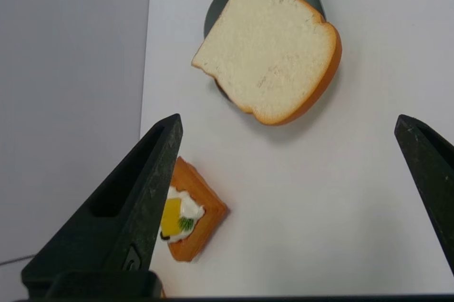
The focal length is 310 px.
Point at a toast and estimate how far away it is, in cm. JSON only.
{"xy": [269, 47], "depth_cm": 26.2}
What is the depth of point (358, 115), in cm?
26.1
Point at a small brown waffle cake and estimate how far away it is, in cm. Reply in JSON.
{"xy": [194, 212], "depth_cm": 31.4}
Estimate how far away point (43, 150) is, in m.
0.342
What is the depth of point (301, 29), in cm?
24.6
